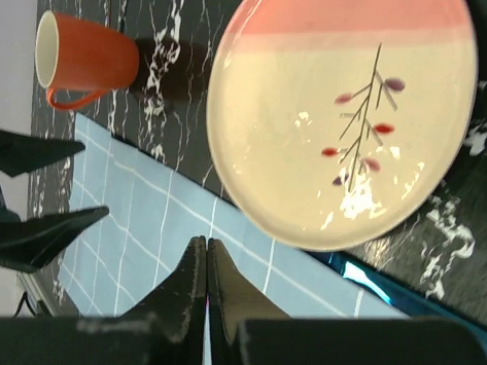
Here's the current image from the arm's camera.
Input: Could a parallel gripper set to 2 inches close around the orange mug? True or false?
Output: false
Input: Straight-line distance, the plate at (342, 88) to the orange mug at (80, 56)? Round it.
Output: 12 inches
